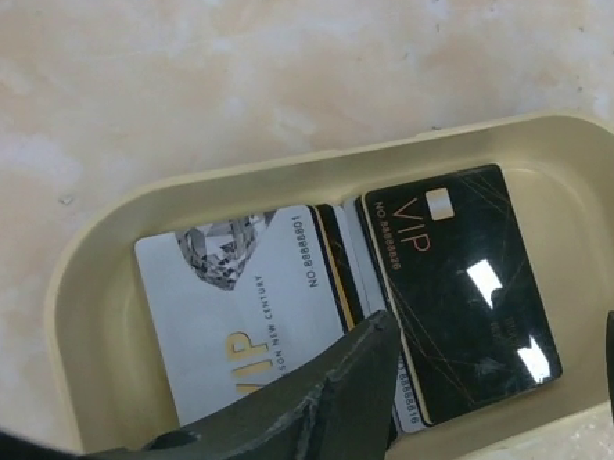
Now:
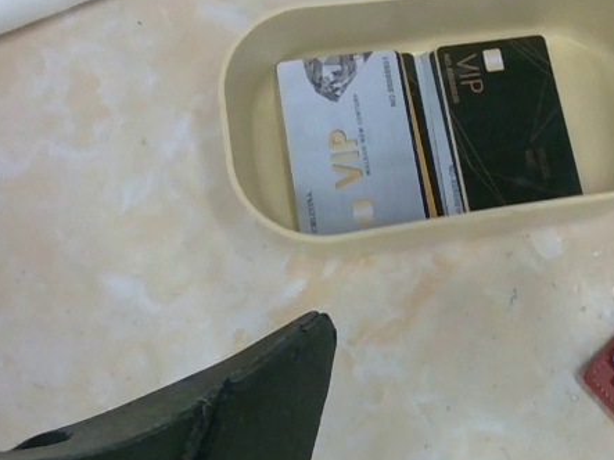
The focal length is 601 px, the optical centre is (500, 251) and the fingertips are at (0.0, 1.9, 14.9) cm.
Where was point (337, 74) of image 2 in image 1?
[229, 248]
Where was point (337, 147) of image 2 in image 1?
[240, 358]
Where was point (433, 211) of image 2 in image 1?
[383, 432]
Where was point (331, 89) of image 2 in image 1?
[222, 272]
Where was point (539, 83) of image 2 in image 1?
[500, 229]
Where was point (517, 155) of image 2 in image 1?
[481, 331]
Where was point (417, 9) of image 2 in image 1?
[338, 159]
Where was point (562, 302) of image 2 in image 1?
out of view
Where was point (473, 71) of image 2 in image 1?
[415, 222]
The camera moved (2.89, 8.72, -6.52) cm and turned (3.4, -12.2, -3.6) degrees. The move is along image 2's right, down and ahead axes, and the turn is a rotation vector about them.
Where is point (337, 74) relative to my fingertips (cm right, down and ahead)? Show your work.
In image 1: (229, 248)
Lens distortion: small
With the camera's turn undone = (229, 248) rotated by (-3.4, 12.2, 3.6) degrees = (371, 271)
Shift in y = 271 - 74 = 197 px
Pixels from centre = 271 - 251 = 20 px
Depth = (focal length * move down - pixels from centre * move ahead) / shift = (601 * 8.72 - 20 * (-6.52)) / 197 = (5240.72 - (-130.4)) / 197 = 5371.12 / 197 = 27.3 cm
Right of the camera = (x - centre x) * depth / focal length = (337 - 500) * 27.3 / 601 = -7.4 cm
Down from the camera = (y - centre y) * depth / focal length = (74 - 251) * 27.3 / 601 = -8.0 cm
From the fingertips = (right, down, depth) - fingertips = (-7.4, -8.0, 27.3) - (0.0, 1.9, 14.9) = (-7.4, -9.9, 12.4) cm
Between the fingers? no
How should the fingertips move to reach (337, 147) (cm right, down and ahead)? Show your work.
In image 1: (240, 358)
Lens distortion: small
With the camera's turn undone = (240, 358) rotated by (-3.4, 12.2, 3.6) degrees = (372, 375)
Shift in y = 375 - 147 = 228 px
Pixels from centre = 375 - 251 = 124 px
Depth = (focal length * move down - pixels from centre * move ahead) / shift = (601 * 8.72 - 124 * (-6.52)) / 228 = (5240.72 - (-808.48)) / 228 = 6049.2 / 228 = 26.5 cm
Right of the camera = (x - centre x) * depth / focal length = (337 - 500) * 26.5 / 601 = -7.2 cm
Down from the camera = (y - centre y) * depth / focal length = (147 - 251) * 26.5 / 601 = -4.6 cm
From the fingertips = (right, down, depth) - fingertips = (-7.2, -4.6, 26.5) - (0.0, 1.9, 14.9) = (-7.2, -6.5, 11.6) cm
Between the fingers? no
